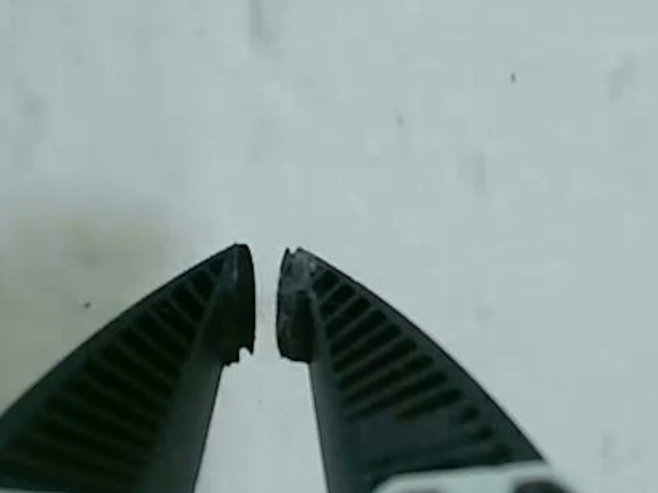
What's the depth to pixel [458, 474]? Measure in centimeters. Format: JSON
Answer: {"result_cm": 8.1}
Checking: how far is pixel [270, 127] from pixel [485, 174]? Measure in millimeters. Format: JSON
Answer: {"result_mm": 55}
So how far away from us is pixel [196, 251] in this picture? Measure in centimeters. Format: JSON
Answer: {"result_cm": 14.9}
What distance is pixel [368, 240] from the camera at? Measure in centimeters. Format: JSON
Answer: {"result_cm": 16.5}
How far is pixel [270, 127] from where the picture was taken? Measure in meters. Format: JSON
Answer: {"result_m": 0.157}
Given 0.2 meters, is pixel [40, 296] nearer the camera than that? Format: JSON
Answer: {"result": true}
